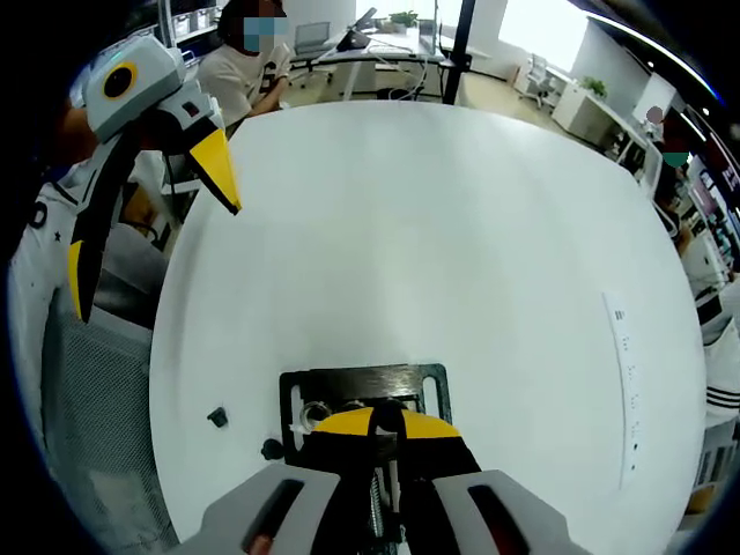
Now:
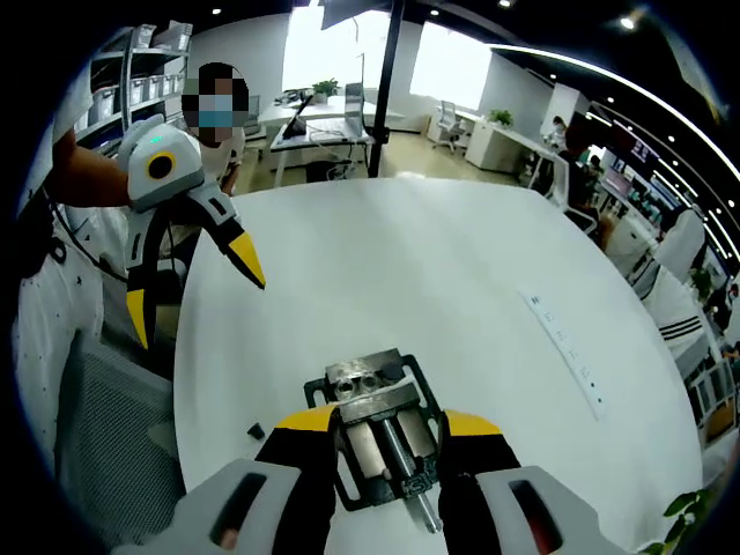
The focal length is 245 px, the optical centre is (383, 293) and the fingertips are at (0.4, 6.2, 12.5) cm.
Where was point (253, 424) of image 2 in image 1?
[216, 408]
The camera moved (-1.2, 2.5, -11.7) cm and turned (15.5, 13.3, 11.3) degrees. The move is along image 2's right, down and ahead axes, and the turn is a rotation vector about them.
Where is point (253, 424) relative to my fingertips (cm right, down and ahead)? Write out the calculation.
Same point in image 1: (216, 408)
Lens distortion: too large to triangulate
Depth by eye ≈ 21.2 cm
Right of the camera ≈ -14.1 cm
Down from the camera ≈ 14.3 cm
Offset = (right, down, depth) - fingertips = (-14.1, 14.3, 21.2) - (0.4, 6.2, 12.5) = (-14.5, 8.1, 8.7) cm
Between the fingers? no
